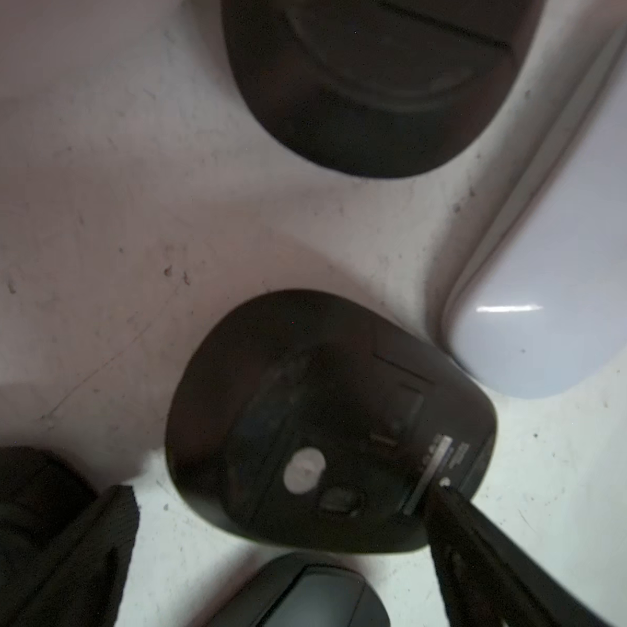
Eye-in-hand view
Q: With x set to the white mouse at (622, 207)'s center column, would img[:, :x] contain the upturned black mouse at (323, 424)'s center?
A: Yes
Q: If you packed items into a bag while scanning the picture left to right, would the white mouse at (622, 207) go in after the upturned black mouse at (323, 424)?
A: Yes
